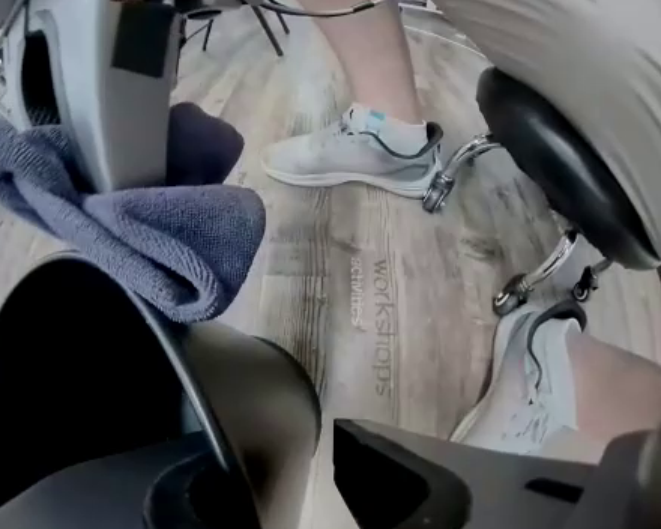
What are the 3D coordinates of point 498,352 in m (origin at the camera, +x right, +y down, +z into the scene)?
(0.240, 0.112, 0.270)

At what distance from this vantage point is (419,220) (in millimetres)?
382

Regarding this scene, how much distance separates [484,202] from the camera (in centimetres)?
41.1

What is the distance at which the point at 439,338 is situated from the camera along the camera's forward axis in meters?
0.29

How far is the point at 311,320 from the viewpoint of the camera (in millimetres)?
303

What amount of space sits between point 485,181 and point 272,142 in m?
0.46

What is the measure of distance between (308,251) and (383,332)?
16.4 centimetres

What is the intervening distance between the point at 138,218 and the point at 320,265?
0.29m

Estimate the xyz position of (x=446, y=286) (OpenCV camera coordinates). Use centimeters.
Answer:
(17.7, 2.8, 32.9)

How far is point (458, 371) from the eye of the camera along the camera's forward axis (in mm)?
273

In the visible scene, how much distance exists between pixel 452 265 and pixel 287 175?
0.32 metres

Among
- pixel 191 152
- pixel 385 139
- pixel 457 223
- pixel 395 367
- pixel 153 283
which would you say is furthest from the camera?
pixel 457 223

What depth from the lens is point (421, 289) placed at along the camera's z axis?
0.33 meters

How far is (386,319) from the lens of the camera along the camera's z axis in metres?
0.30

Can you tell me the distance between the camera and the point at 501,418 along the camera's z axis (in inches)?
7.32

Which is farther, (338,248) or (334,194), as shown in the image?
(334,194)

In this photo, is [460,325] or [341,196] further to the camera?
[341,196]

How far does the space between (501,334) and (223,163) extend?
37.8 cm

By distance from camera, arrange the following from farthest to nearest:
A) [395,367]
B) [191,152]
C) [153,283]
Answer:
[395,367] → [191,152] → [153,283]

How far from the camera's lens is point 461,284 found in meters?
0.33

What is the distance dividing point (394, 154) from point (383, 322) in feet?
0.81

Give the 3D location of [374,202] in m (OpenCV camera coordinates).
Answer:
(0.077, -0.108, 0.397)

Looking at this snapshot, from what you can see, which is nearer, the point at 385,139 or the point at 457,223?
the point at 385,139
